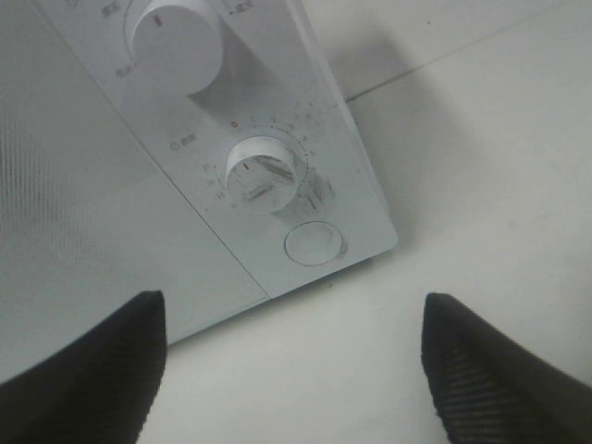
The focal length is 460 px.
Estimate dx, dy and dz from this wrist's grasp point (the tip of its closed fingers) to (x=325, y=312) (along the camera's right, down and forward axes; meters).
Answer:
(0.018, 0.038, 0.180)

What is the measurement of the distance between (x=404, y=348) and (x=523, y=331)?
6.0 cm

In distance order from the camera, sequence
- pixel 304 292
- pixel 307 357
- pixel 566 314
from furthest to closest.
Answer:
1. pixel 304 292
2. pixel 307 357
3. pixel 566 314

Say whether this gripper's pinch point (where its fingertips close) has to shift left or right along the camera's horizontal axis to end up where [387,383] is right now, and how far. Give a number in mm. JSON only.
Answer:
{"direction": "right", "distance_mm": 48}

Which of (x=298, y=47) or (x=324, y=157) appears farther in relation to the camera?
(x=324, y=157)

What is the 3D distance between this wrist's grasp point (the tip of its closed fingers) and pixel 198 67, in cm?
12.2

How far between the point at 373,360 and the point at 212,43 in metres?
0.185

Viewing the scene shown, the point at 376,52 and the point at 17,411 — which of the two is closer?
the point at 17,411

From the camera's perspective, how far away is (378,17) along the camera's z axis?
0.627m

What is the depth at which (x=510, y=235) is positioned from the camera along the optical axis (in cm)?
27.7

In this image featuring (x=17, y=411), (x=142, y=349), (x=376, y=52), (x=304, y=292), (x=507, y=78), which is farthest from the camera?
(x=376, y=52)

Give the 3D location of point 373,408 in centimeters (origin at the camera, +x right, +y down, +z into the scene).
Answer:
(4.0, 10.4, 24.0)

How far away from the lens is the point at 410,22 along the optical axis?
56.8 cm

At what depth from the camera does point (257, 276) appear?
11.50 inches

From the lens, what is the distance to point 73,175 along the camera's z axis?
0.788 feet

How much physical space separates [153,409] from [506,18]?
0.475m

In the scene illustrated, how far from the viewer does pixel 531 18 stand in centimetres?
45.2

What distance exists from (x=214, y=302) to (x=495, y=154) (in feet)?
0.730

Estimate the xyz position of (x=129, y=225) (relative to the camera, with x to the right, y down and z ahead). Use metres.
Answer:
(-0.094, 0.011, 0.262)

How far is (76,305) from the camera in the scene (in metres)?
0.297

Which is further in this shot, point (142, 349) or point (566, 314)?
point (566, 314)

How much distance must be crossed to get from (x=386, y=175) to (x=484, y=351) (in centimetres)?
29.2

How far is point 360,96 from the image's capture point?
1.601 feet

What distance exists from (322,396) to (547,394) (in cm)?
20.3

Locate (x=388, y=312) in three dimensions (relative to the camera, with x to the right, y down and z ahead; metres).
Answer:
(0.055, 0.063, 0.277)

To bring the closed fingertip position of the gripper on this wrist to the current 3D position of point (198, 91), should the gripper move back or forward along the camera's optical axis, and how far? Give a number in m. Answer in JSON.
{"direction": "forward", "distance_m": 0.080}

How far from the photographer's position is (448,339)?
0.340ft
